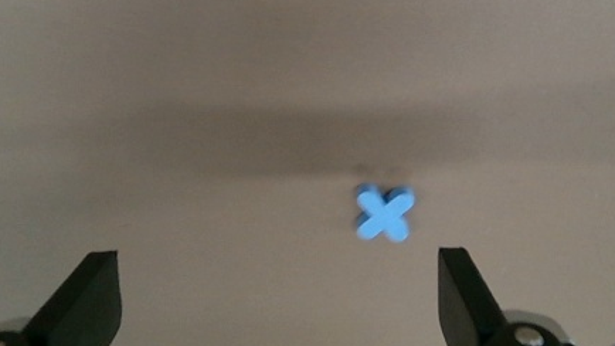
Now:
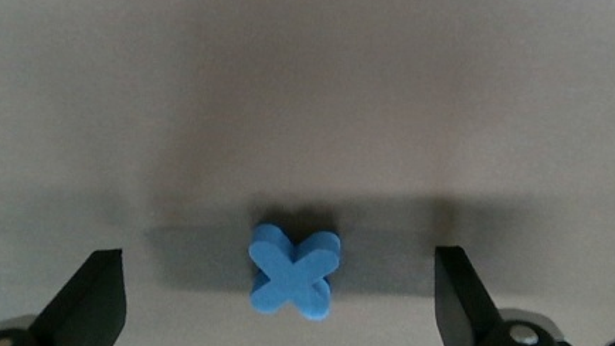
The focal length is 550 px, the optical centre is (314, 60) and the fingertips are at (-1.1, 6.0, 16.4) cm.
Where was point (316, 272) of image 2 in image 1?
[399, 210]
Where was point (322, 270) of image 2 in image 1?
[403, 207]
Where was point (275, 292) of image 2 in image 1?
[374, 224]
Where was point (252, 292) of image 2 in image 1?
[361, 225]
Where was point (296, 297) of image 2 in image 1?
[387, 226]
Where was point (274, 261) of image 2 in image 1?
[372, 205]
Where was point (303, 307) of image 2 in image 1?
[392, 231]
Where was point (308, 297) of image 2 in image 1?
[395, 225]
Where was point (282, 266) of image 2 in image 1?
[378, 208]
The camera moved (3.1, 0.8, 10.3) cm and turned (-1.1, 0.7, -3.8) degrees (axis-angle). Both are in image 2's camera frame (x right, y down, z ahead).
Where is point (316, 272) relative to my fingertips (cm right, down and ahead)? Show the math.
In image 1: (399, 210)
Lens distortion: small
With the camera's turn undone = (399, 210) rotated by (1.1, -0.7, 3.8) degrees = (382, 204)
Parallax in y = 204 - 272 = -68 px
Pixels from centre = 204 - 60 = 144 px
Depth = (focal length * move down - pixels from centre * move ahead) / parallax = (550 * 0.8 - 144 * 10.3) / (-68) = (440 - 1483.2) / (-68) = -1043.2 / (-68) = 15.3 cm
Right of the camera = (x - centre x) * depth / focal length = (316 - 314) * 15.3 / 550 = 0.1 cm
Down from the camera = (y - centre y) * depth / focal length = (272 - 60) * 15.3 / 550 = 5.9 cm
From the fingertips = (right, down, depth) - fingertips = (0.1, 5.9, 15.3) - (-1.1, 6.0, 16.4) = (1.2, -0.1, -1.1) cm
Between the fingers? yes
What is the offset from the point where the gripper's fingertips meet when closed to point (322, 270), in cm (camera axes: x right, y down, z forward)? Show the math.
In image 1: (403, 207)
Lens distortion: small
With the camera's turn undone = (403, 207) rotated by (1.1, -0.7, 3.8) degrees = (386, 201)
Parallax in y = 201 - 270 = -69 px
Pixels from centre = 201 - 60 = 141 px
Depth = (focal length * move down - pixels from centre * move ahead) / parallax = (550 * 0.8 - 141 * 10.3) / (-69) = (440 - 1452.3) / (-69) = -1012.3 / (-69) = 14.7 cm
Right of the camera = (x - centre x) * depth / focal length = (322 - 314) * 14.7 / 550 = 0.2 cm
Down from the camera = (y - centre y) * depth / focal length = (270 - 60) * 14.7 / 550 = 5.6 cm
From the fingertips = (right, down, depth) - fingertips = (0.2, 5.6, 14.7) - (-1.1, 6.0, 16.4) = (1.3, -0.4, -1.7) cm
Between the fingers? yes
